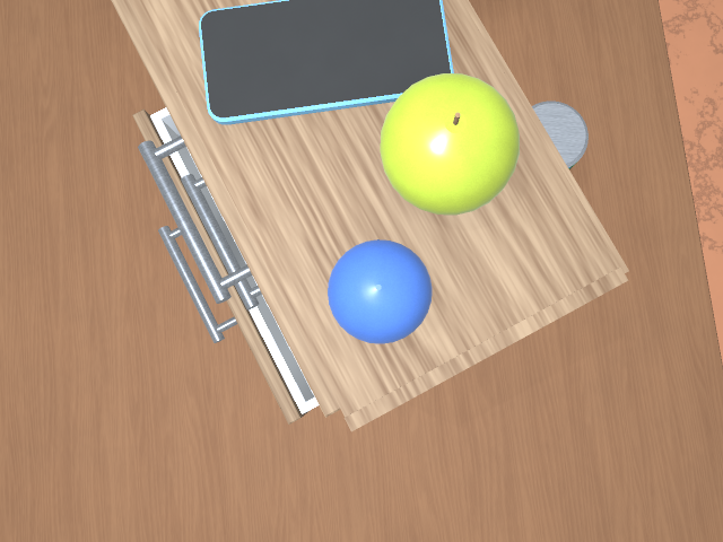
How far is the phone located at <318, 55> from where the picture was taken? Round it. Don't use digits.

Thirty-six centimetres.

How far is the point at <254, 66> from where the picture was taken? Round it. Don't use digits.

Thirty-six centimetres.

How far is the ball located at <380, 291> from where the picture was taken? Round it. Don't use digits.

Twenty-nine centimetres.

How far is the point at <546, 272> from where the picture was taken? Round it. Don't use digits.

Thirty-five centimetres.

